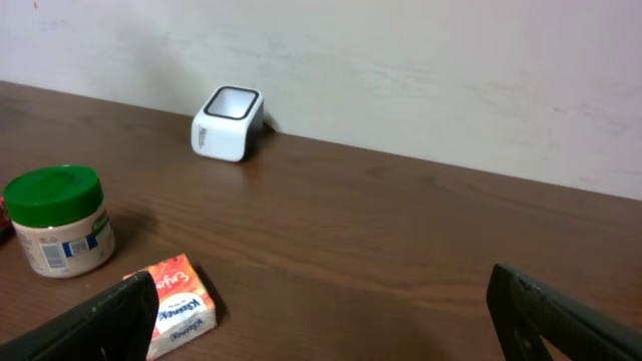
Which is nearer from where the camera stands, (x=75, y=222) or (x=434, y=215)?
(x=75, y=222)

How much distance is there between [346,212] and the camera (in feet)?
1.40

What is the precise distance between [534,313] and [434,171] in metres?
0.51

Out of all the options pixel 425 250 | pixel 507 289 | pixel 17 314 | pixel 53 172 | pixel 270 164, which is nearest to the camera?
pixel 507 289

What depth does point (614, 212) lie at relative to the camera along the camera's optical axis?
1.684ft

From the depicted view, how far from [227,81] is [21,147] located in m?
0.33

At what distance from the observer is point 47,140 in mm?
499

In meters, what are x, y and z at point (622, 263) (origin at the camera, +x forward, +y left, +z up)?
(0.400, -0.377, -0.104)

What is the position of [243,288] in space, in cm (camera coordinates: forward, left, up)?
(30.0, 6.9, -10.1)

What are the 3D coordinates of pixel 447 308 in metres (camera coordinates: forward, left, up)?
(0.307, -0.123, -0.122)

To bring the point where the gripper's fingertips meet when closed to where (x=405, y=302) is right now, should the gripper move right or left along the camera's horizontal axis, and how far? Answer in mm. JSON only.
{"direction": "right", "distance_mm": 83}

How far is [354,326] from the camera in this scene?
0.914ft

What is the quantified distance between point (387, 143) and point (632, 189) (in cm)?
42.2

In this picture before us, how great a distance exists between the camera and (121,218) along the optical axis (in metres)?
0.36

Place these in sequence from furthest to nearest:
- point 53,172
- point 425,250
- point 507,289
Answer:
1. point 425,250
2. point 53,172
3. point 507,289

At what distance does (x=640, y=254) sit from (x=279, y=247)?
468 mm

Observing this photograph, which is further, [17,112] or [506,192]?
[17,112]

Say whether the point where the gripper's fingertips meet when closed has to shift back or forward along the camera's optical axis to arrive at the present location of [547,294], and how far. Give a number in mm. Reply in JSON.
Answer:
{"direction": "back", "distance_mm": 21}

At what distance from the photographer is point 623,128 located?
20.29 inches

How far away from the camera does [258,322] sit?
27.1 centimetres

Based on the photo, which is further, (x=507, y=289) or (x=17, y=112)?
(x=17, y=112)

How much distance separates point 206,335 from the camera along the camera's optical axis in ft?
0.84

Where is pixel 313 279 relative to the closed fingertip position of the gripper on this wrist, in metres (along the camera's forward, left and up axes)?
(0.225, 0.004, -0.064)

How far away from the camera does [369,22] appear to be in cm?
51.8

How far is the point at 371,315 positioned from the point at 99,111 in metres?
0.63

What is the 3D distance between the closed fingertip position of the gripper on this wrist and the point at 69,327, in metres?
0.06

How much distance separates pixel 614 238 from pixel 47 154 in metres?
0.81
